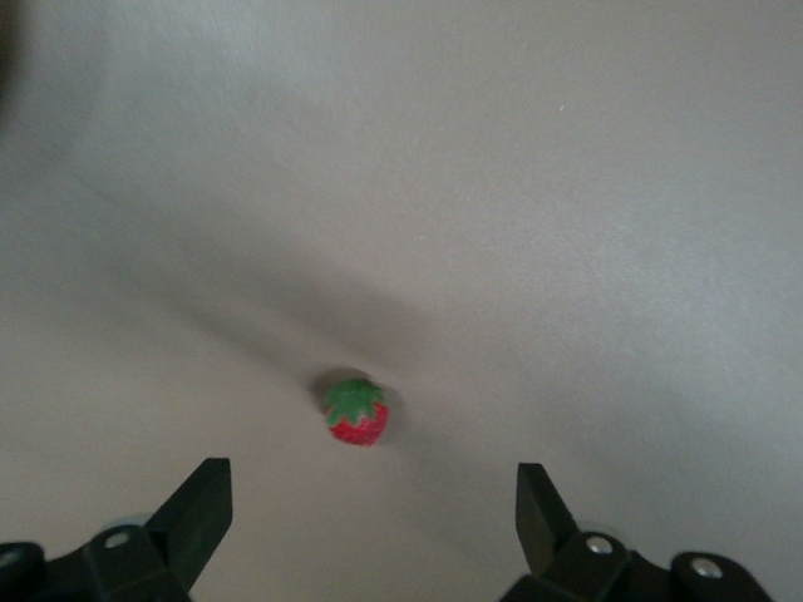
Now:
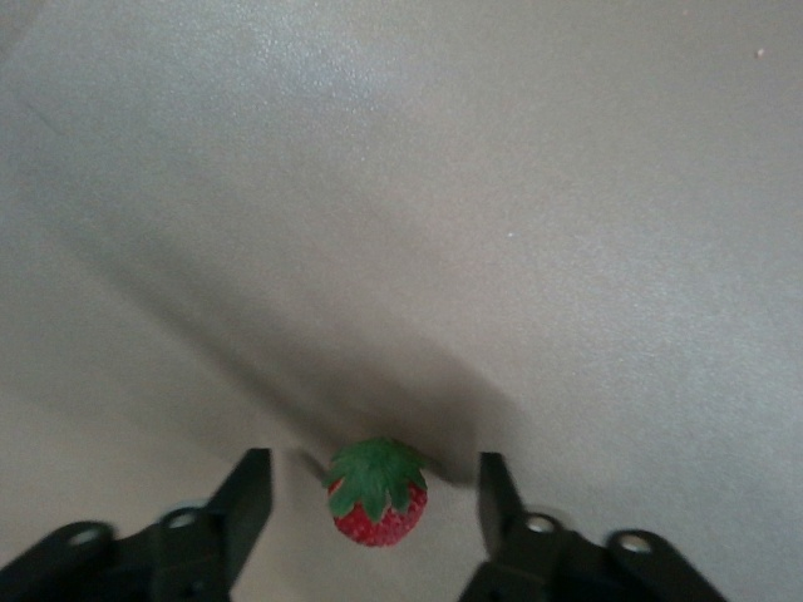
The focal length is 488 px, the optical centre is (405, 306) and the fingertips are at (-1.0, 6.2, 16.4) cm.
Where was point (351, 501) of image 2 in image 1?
[339, 417]
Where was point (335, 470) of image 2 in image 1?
[326, 401]
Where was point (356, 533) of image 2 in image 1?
[345, 436]
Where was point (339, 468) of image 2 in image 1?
[328, 400]
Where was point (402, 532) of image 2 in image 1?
[375, 433]
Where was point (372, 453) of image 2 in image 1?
[348, 388]
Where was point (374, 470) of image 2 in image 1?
[351, 398]
